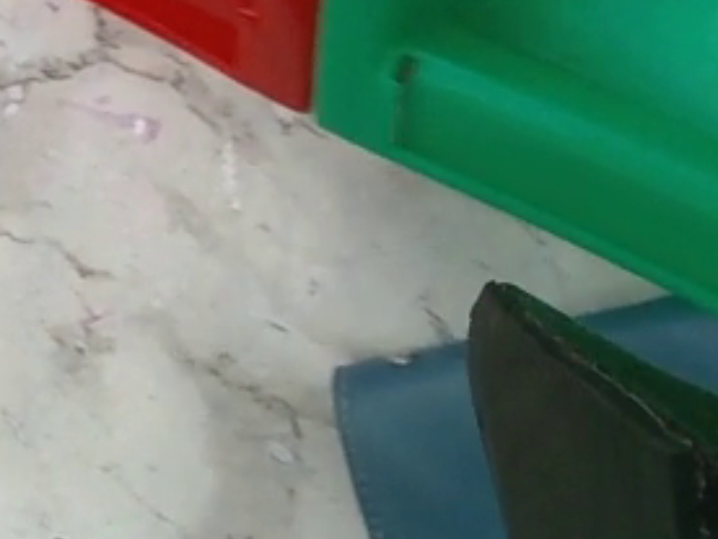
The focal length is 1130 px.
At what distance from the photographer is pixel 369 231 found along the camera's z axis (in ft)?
0.78

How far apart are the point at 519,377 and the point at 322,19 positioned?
0.07m

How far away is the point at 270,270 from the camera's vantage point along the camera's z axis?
244 millimetres

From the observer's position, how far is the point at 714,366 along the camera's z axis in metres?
0.21

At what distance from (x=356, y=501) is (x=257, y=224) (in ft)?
0.20

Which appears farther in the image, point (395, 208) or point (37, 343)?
point (37, 343)

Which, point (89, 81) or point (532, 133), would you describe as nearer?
point (532, 133)

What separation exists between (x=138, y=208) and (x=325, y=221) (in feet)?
0.14

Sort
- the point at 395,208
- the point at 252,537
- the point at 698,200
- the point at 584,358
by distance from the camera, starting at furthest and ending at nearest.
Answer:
the point at 252,537
the point at 395,208
the point at 698,200
the point at 584,358

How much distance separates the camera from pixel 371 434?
0.23 meters

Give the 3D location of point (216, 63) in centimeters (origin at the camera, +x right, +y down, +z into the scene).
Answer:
(-2.6, -3.7, 20.1)

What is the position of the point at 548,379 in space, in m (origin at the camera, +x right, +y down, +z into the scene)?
(0.019, 0.011, 0.122)

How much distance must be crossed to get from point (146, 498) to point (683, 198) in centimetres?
14.2

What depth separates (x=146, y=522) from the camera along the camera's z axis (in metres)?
0.26

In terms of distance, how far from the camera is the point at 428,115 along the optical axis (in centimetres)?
18.7

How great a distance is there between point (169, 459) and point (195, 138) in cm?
7.4

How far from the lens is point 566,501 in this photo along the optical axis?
117 millimetres

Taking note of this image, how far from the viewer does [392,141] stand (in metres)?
0.19

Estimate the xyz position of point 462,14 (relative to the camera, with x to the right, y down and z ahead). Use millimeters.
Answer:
(20, -50, 222)

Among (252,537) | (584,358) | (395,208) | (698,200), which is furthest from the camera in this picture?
(252,537)

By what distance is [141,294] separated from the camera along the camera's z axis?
0.25 meters

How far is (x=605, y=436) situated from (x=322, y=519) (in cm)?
15.2
